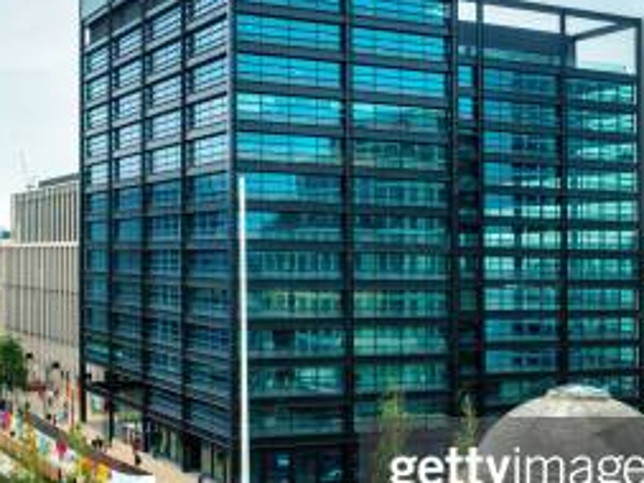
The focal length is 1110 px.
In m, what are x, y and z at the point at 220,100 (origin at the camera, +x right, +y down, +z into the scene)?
(-7.30, -10.02, 79.27)

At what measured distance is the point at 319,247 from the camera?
261ft

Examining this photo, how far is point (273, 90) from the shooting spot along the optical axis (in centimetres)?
7834

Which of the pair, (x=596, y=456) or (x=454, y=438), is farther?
(x=454, y=438)

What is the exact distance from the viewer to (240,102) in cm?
7731

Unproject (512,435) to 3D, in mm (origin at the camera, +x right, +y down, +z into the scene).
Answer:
(7095, 7294, 41774)

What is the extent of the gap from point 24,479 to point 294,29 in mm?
36352

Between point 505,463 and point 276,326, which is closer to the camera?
point 505,463

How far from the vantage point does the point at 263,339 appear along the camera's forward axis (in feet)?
253

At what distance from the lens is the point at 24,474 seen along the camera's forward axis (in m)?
71.7

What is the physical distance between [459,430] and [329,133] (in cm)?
2288

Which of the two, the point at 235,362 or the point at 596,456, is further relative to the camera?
the point at 235,362

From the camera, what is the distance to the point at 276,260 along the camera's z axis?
78075 millimetres

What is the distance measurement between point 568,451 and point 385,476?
2508cm

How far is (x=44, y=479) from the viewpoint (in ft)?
233

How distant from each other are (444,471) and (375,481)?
1641cm

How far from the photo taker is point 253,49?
78.1 meters

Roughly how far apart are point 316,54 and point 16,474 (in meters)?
36.2

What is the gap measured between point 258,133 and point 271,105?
90.4 inches

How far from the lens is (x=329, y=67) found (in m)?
80.7

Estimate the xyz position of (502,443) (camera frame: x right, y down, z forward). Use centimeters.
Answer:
(675, 761, 4191)
